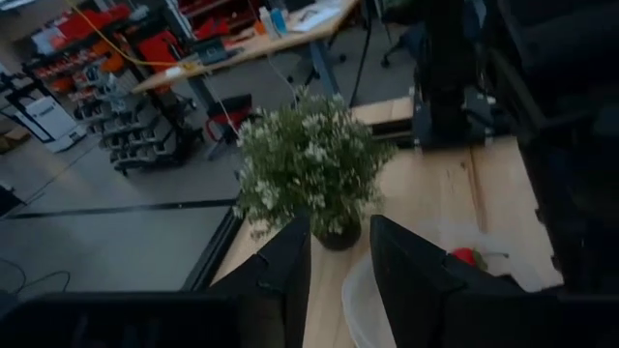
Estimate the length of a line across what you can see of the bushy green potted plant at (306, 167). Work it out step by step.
Physical span ≈ 14.8 cm
Edges: (244, 158), (374, 178)
Apparent span = √((374 - 244)² + (178 - 158)²) = 132 px
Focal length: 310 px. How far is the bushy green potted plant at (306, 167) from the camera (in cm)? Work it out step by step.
Distance = focal length × physical span / apparent span = 310 × 14.8 / 132 = 34.8 cm
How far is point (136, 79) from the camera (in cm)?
262.4
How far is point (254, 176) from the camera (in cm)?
34.9
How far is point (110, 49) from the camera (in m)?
2.461
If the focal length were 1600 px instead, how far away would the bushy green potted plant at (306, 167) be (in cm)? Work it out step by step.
Distance = focal length × physical span / apparent span = 1600 × 14.8 / 132 = 179.4 cm
